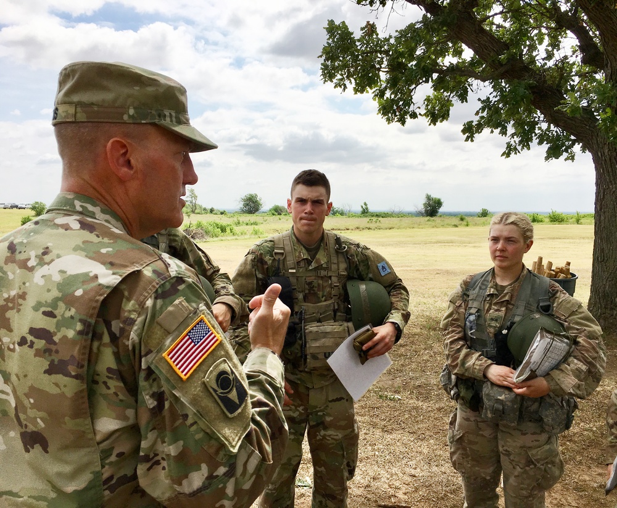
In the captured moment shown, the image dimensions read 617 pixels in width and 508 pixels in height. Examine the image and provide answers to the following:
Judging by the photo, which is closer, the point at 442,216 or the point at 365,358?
the point at 365,358

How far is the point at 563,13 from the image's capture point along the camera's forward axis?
303 inches

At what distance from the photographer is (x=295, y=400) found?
345 cm

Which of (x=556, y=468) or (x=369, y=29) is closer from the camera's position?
(x=556, y=468)

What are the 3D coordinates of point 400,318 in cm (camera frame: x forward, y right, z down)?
(353, 71, 50)

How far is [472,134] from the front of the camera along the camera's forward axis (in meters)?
9.12

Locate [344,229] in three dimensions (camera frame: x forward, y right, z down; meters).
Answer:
(34.88, 2.77, -1.84)

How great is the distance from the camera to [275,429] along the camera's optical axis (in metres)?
1.39

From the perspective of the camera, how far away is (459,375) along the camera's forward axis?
3.20 metres

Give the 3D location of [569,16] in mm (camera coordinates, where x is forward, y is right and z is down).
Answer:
(7730, 4427, -4034)

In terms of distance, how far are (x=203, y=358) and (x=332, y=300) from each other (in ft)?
7.98

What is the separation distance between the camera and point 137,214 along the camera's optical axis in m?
1.42

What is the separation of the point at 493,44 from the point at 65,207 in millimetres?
8167

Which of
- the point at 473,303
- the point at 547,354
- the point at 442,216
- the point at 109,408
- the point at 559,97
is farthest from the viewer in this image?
the point at 442,216

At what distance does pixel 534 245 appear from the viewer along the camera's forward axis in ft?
76.9

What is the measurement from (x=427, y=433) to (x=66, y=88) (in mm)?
4915

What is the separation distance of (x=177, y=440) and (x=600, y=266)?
346 inches

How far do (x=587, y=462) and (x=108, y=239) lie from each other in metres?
5.01

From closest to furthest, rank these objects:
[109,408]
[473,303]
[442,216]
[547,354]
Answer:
[109,408] < [547,354] < [473,303] < [442,216]

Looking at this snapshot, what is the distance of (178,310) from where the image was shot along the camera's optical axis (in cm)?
120

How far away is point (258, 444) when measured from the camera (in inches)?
51.6

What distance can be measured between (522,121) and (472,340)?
614cm

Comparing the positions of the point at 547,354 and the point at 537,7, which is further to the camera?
the point at 537,7
